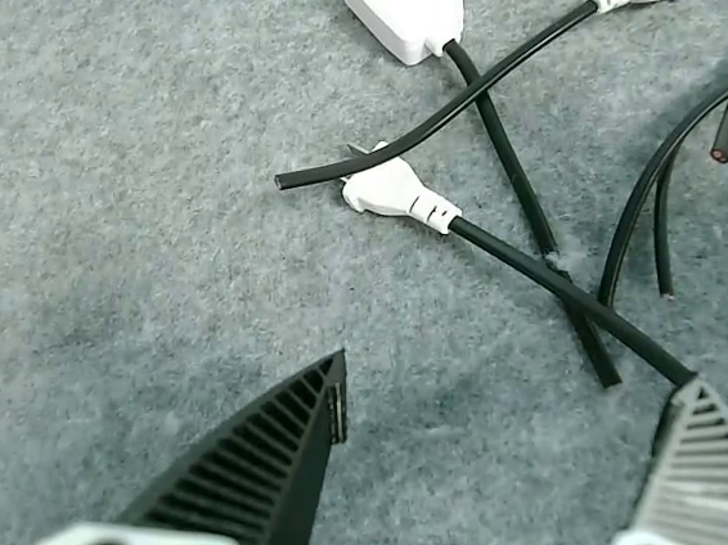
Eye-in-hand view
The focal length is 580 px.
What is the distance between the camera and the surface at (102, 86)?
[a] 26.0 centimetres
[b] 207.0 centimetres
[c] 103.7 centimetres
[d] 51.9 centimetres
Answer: a
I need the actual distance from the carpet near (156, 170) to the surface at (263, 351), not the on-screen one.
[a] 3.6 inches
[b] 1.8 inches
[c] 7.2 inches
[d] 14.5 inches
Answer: a
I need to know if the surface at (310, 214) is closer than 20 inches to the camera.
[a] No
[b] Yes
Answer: b
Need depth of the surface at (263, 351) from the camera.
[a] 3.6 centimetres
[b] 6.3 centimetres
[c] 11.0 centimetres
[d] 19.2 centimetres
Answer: d
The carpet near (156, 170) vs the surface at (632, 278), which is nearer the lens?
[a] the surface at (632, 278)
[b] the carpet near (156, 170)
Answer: a
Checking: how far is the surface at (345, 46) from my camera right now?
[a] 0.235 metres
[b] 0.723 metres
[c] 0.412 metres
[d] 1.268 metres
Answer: a
